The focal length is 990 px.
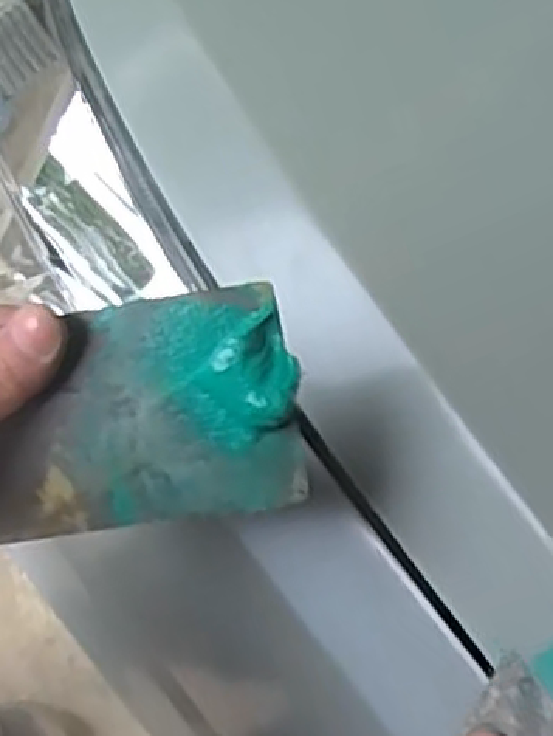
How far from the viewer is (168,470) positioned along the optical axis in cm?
32.6

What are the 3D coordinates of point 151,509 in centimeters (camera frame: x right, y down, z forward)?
(-4.1, 4.6, 32.9)

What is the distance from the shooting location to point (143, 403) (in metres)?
0.323

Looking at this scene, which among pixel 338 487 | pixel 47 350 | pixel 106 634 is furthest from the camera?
pixel 106 634

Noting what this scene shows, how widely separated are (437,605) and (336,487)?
5.7cm

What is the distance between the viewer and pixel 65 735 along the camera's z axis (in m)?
1.251

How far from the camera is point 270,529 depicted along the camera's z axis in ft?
1.310

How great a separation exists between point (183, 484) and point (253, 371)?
46 millimetres

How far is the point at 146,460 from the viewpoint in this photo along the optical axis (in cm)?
32.6

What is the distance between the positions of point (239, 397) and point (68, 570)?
54.1 centimetres

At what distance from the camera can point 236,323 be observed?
0.314m

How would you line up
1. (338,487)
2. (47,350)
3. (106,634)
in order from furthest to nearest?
(106,634) > (338,487) > (47,350)

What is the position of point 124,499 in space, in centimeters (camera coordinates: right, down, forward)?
(-5.0, 4.3, 32.9)

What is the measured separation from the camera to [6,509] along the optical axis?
0.331m

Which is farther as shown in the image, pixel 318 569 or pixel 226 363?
pixel 318 569

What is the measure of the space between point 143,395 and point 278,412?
4.5 cm

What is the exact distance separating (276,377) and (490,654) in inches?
4.95

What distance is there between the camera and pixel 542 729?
0.338 meters

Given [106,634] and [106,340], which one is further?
[106,634]

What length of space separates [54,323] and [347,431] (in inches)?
5.58

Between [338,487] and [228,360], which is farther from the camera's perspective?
[338,487]

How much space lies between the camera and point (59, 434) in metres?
0.327

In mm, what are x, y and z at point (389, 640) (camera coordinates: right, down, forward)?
(44, 105, 399)
